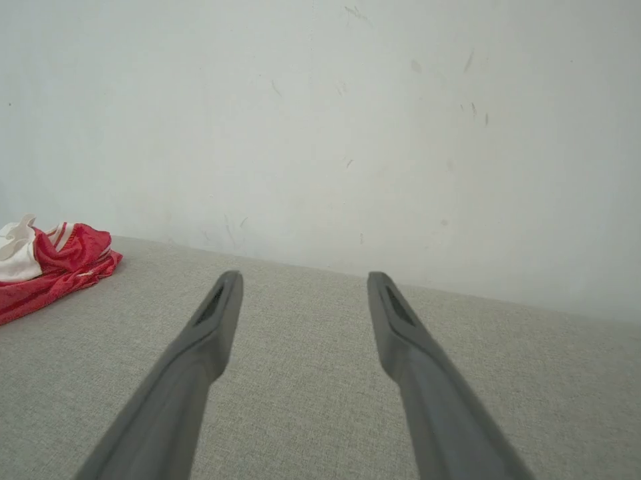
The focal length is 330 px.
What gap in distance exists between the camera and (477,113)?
0.428m

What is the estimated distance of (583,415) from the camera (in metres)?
0.252

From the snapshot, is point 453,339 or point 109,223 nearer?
point 453,339

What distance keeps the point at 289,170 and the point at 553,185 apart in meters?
0.375

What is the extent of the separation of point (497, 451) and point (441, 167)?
460 millimetres

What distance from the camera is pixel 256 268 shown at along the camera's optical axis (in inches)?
17.69

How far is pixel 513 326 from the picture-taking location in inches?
13.86

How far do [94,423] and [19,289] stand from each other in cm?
19.4

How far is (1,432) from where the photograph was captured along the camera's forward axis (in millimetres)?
219

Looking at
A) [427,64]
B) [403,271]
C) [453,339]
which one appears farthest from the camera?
[403,271]

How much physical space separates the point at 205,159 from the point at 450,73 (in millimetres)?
410

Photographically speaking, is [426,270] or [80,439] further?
[426,270]

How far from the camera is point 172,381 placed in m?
0.070

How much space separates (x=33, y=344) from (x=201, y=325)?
331 millimetres

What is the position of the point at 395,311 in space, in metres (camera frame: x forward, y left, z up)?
(0.093, -0.020, -0.020)

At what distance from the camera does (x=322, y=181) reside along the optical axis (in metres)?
0.535

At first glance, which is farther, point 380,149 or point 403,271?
point 403,271

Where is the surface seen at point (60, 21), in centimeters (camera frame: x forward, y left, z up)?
(54.0, 46.1, 38.9)

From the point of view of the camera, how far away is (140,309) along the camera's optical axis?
0.347 metres

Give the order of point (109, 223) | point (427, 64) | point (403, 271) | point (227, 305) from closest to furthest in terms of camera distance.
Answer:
point (227, 305) → point (427, 64) → point (403, 271) → point (109, 223)

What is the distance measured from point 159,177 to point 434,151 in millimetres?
502

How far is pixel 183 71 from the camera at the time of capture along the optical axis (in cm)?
52.0

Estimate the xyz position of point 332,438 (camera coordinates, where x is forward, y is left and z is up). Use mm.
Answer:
(226, -7, -136)
